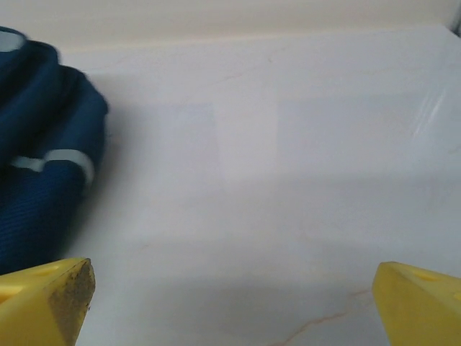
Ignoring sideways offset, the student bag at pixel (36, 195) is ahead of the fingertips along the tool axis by 2.8 inches.
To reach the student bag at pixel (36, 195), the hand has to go left.
